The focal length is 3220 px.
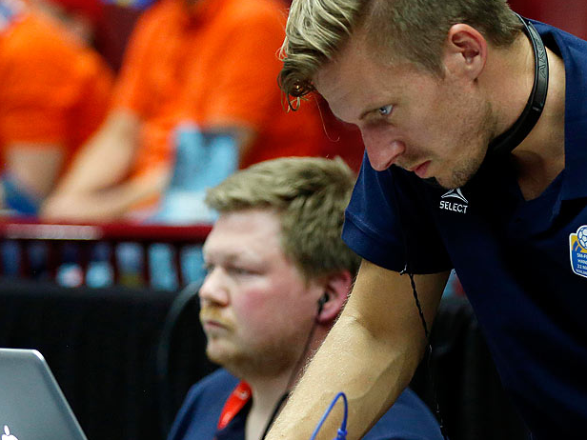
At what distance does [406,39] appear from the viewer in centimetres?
362

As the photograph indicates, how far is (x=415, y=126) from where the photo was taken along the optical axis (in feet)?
12.1

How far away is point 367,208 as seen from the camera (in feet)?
14.1

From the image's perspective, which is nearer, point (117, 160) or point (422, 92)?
point (422, 92)

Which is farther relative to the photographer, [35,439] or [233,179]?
[233,179]

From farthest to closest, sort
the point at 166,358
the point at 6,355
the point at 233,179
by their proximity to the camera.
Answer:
the point at 166,358 → the point at 233,179 → the point at 6,355

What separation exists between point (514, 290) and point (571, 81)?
272 mm

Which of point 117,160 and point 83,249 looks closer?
point 83,249

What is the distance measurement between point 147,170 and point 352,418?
259 inches

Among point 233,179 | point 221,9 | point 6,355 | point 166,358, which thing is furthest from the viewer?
point 221,9

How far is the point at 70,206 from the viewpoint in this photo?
10.8 m

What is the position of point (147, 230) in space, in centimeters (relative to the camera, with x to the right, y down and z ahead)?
(-33, 2, 736)

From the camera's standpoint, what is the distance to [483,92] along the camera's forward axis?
372 centimetres

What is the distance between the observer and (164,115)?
10.7 metres

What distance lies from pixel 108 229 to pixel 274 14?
2.83 metres

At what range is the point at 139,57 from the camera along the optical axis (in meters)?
11.0

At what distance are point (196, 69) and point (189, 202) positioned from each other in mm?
607

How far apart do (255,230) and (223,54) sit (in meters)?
4.60

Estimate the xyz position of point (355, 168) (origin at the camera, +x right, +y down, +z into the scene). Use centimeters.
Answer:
(20, -16, 1021)

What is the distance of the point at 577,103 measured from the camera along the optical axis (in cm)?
378

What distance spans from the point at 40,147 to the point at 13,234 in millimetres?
2921

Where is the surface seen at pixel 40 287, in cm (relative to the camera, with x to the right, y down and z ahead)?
(-60, 16, 764)

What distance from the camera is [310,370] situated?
4371mm
